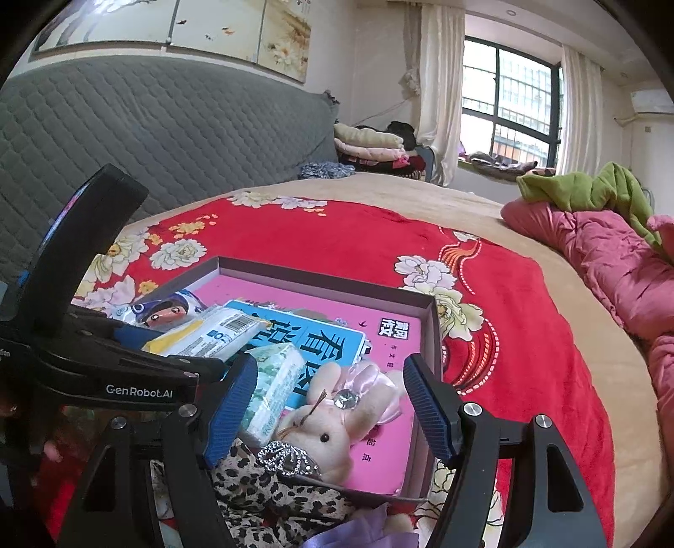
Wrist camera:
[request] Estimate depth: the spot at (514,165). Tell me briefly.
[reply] From the lens, the spot at (514,165) is about 2.1 m away.
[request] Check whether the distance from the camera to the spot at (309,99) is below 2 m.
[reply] yes
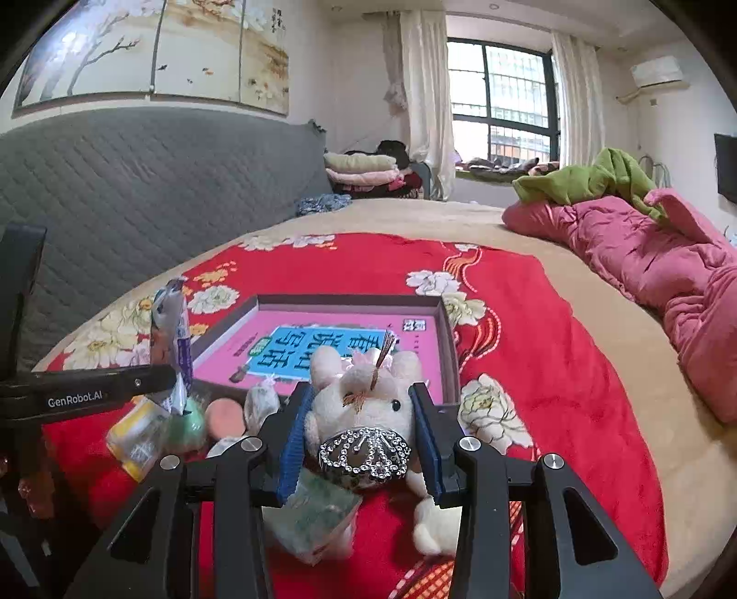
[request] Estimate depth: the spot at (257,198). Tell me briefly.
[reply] From the lens, the spot at (257,198) is about 1.1 m away.
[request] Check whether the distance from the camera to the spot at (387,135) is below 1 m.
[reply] no
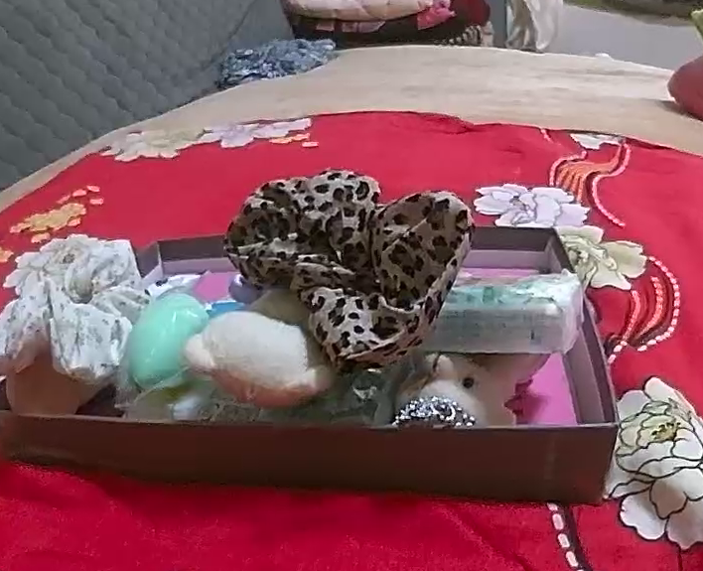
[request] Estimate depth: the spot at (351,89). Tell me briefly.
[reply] From the lens, the spot at (351,89) is about 1.2 m away.
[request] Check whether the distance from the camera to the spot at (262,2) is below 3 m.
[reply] yes
